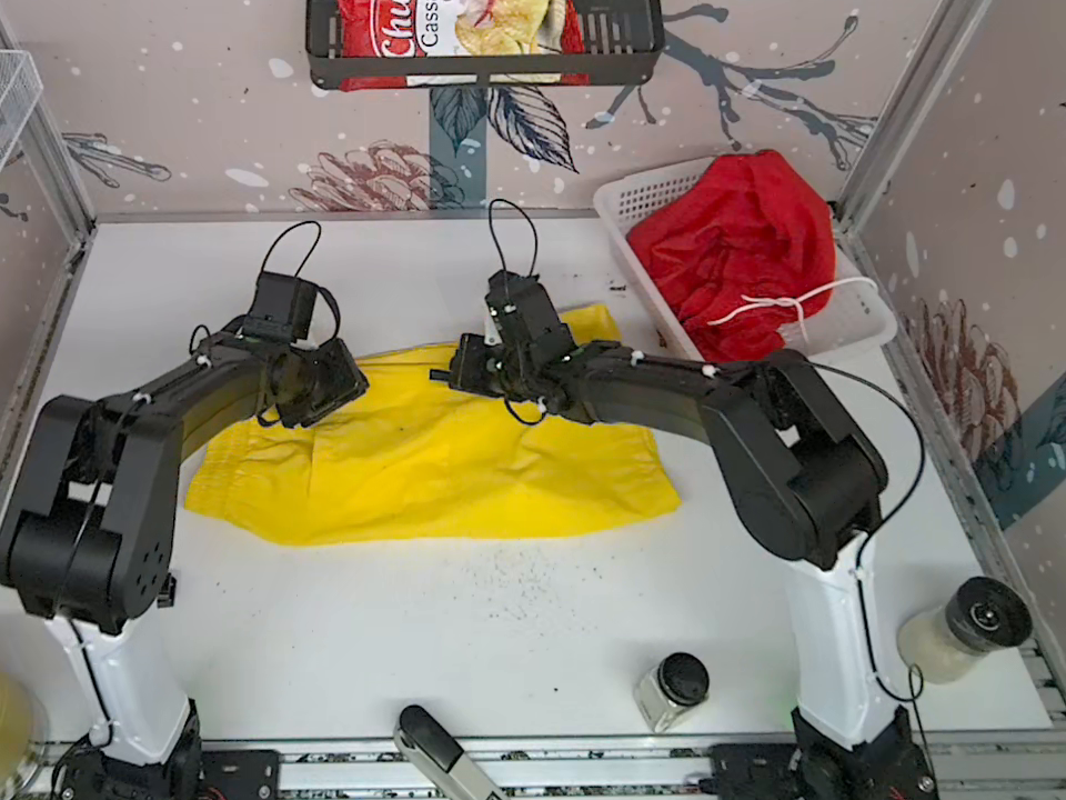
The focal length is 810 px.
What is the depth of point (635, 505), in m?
0.91
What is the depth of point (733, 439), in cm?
56.2
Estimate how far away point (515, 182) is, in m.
1.26
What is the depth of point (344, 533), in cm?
89.8
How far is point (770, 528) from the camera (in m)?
0.57
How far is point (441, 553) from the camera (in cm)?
89.1
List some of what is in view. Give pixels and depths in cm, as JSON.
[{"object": "white perforated plastic basket", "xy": [627, 196], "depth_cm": 115.4}, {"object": "small black-lidded jar", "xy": [663, 695], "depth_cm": 71.7}]
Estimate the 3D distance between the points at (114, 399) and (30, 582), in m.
0.12
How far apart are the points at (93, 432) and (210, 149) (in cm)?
73.5
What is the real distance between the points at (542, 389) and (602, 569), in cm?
24.8
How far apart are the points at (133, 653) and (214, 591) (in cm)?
32.5
